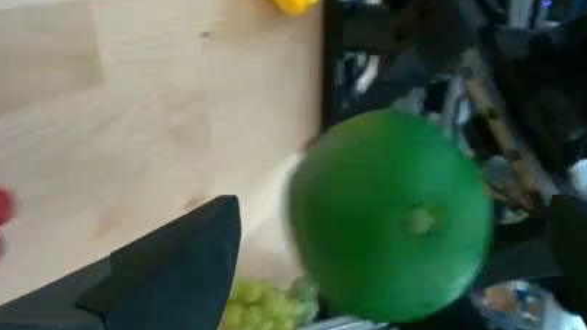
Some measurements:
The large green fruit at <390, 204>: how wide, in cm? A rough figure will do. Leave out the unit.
6
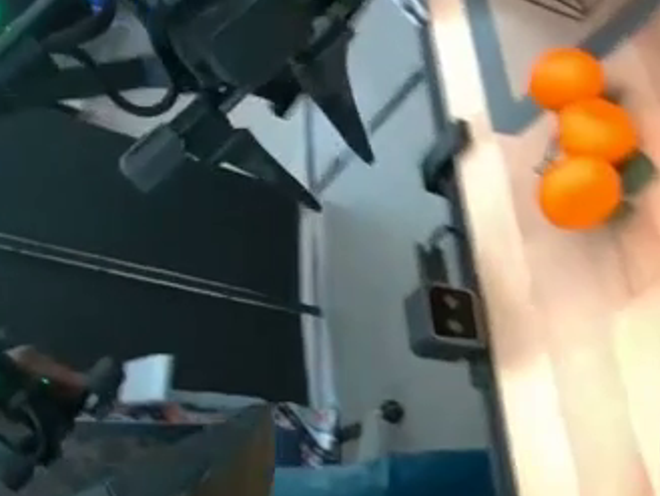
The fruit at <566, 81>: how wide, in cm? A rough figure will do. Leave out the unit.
4
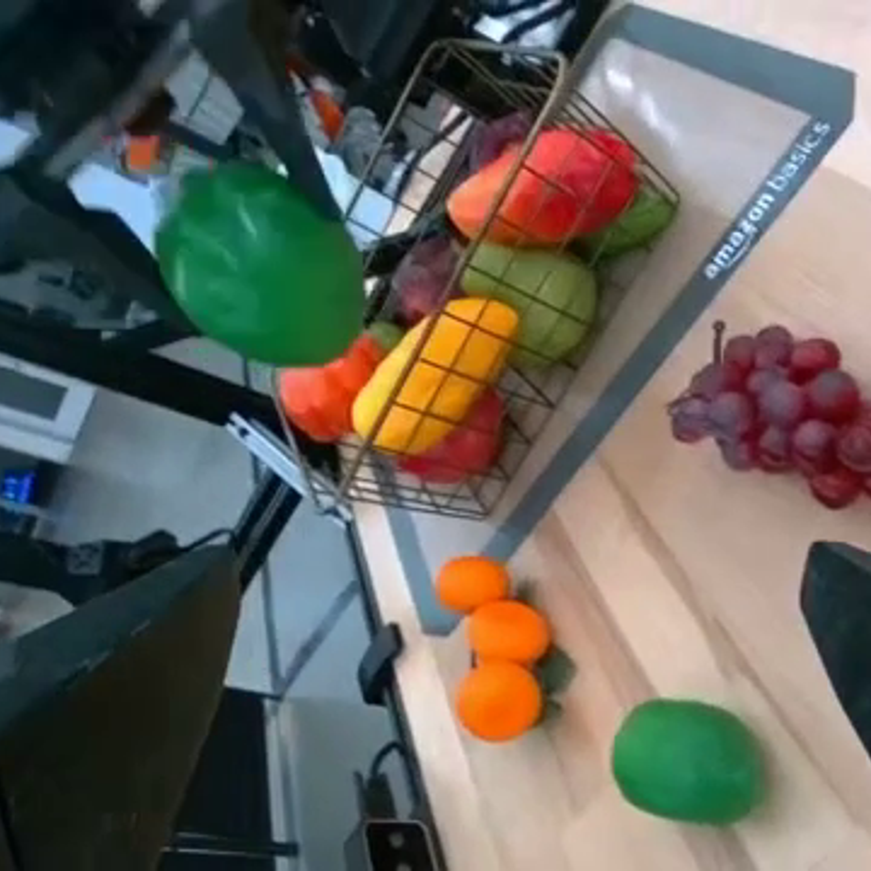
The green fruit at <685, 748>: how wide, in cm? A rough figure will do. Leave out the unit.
6
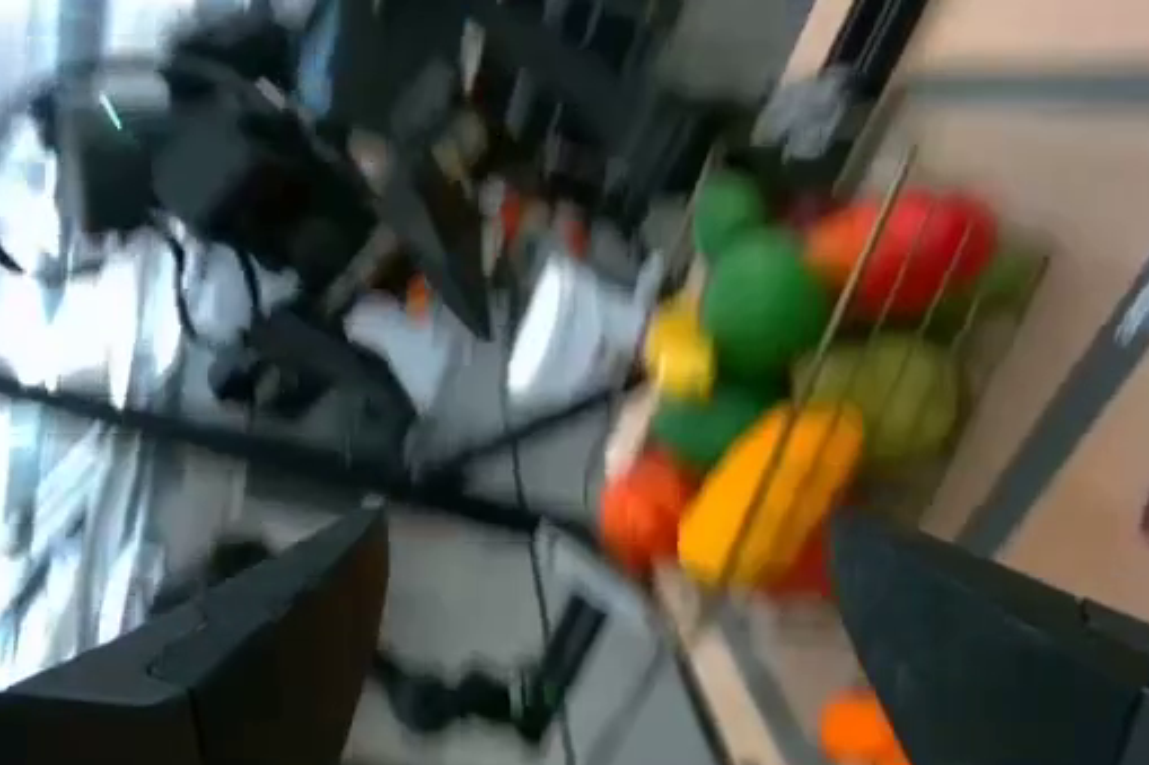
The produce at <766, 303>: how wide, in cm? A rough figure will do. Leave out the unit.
6
